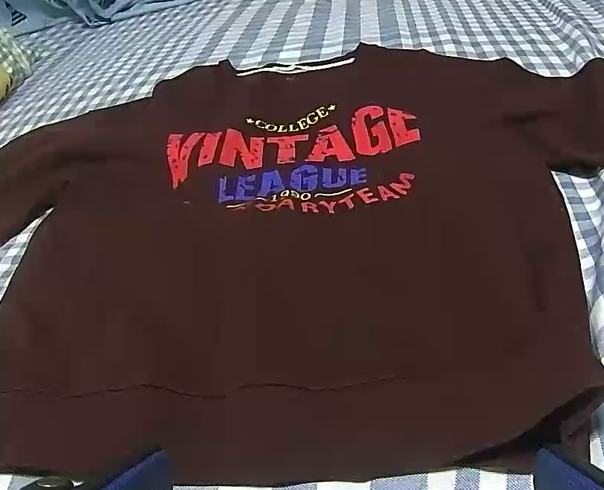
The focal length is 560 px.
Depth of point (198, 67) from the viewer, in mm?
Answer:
783 mm.
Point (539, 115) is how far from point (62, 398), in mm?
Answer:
537 mm.
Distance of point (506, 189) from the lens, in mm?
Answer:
449 mm.
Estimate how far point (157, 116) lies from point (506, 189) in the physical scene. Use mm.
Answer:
448 mm.
